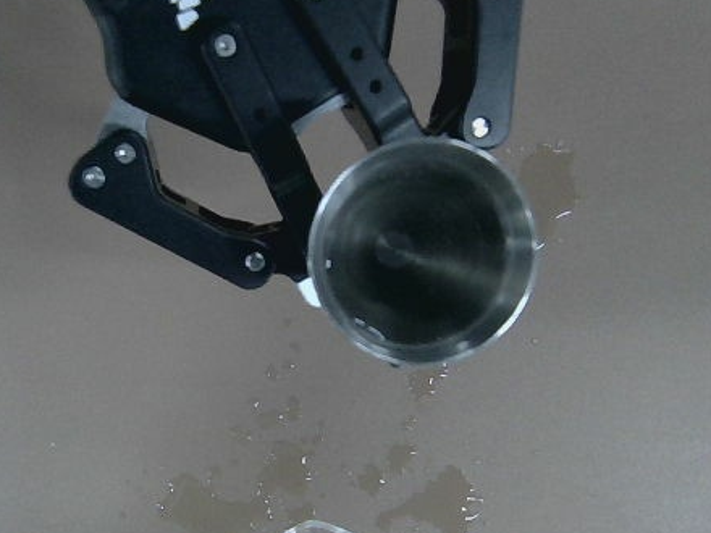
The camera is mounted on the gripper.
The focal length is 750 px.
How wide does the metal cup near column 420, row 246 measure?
4.7 centimetres.
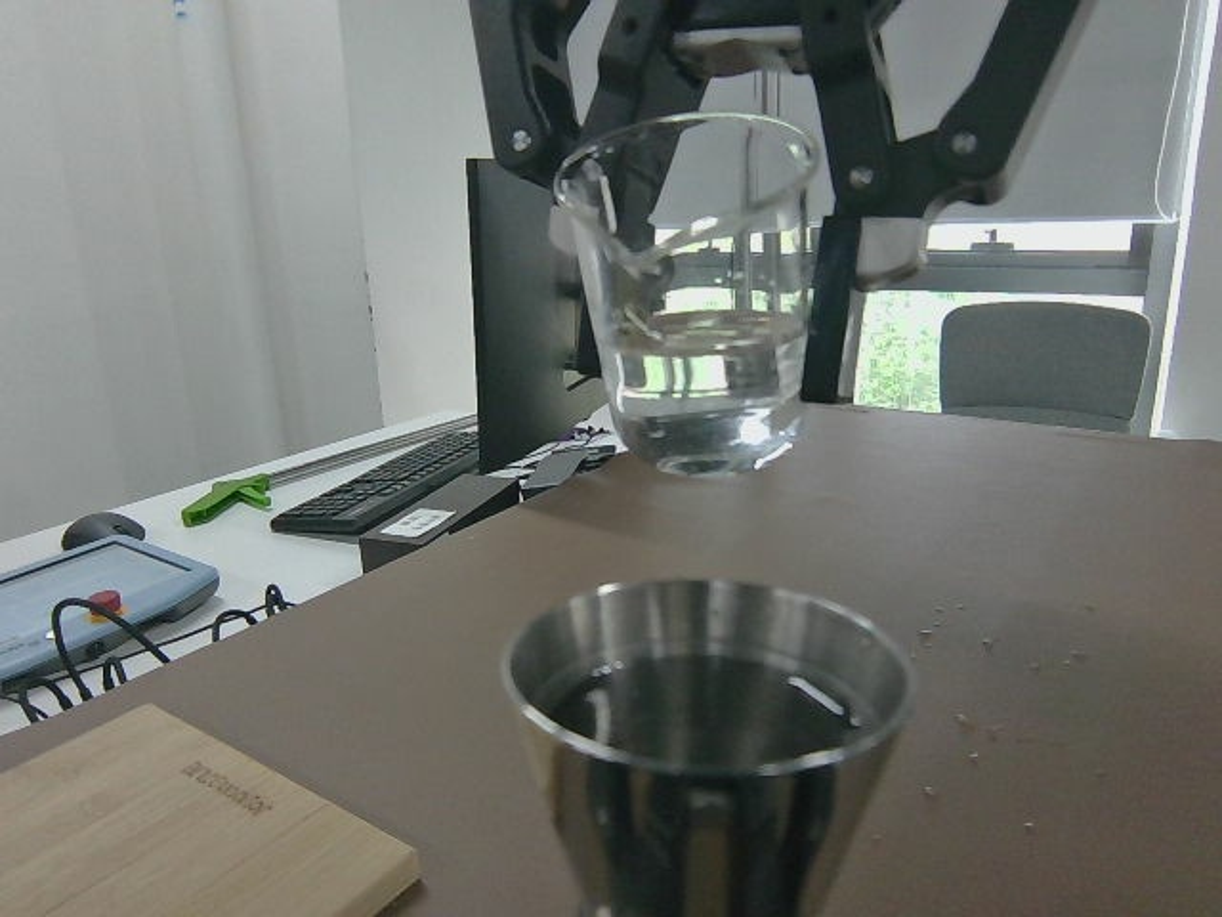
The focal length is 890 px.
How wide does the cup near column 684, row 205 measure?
4.7 centimetres.
